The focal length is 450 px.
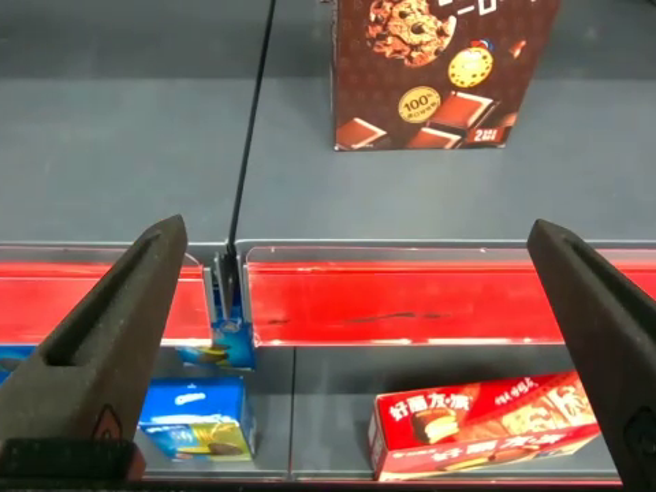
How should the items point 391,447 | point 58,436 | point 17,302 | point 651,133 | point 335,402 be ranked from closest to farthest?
point 58,436, point 17,302, point 651,133, point 391,447, point 335,402

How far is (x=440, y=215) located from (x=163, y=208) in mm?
129

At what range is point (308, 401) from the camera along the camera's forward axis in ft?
1.861

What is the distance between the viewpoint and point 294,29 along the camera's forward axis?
315mm

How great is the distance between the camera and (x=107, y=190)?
0.217 meters

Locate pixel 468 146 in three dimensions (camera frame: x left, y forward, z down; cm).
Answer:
(-7.3, 23.4, -5.2)

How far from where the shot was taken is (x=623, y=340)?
84 mm

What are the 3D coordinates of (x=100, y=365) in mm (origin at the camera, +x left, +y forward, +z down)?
(38, 74, 20)

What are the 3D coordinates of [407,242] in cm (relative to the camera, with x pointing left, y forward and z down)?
(-3.5, 19.6, -0.1)

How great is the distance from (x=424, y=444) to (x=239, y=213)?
0.332 meters

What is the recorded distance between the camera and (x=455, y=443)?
0.433 meters

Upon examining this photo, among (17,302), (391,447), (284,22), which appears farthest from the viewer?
(391,447)

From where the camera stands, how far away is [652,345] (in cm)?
8.2

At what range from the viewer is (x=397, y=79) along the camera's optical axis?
0.203 m

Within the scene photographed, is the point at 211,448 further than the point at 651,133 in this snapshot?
Yes

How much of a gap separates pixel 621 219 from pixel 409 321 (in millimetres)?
109

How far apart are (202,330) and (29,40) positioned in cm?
25.3

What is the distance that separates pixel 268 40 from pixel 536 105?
17.9 cm

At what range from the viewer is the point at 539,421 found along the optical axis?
1.450 ft

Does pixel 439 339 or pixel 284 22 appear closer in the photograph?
pixel 439 339

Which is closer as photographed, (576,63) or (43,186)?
(43,186)

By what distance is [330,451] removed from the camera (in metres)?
0.530
